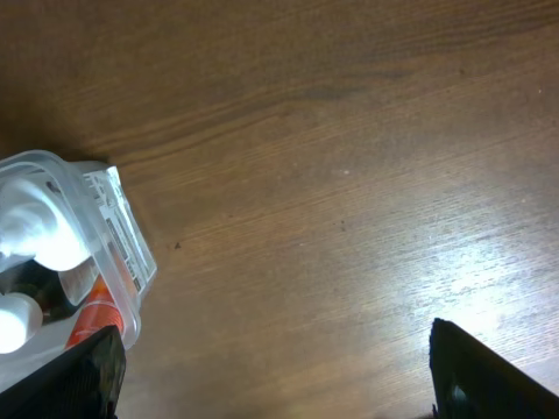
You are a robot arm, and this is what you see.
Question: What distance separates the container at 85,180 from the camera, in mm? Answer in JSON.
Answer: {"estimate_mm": 235}

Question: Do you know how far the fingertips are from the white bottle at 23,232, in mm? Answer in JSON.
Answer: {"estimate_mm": 159}

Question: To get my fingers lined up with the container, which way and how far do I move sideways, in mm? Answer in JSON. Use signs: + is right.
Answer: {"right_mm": -111}

